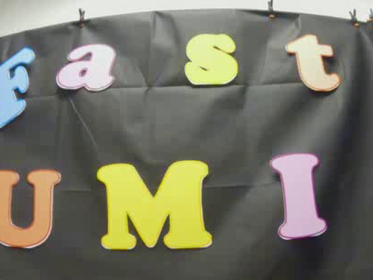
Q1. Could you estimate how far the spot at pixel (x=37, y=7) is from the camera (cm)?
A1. Roughly 123.3 cm

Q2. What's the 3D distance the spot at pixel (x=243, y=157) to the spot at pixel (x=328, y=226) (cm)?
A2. Roughly 36.6 cm

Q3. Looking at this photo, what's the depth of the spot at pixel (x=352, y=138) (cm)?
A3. Roughly 85.1 cm

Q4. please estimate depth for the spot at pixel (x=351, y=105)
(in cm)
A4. Roughly 87.3 cm

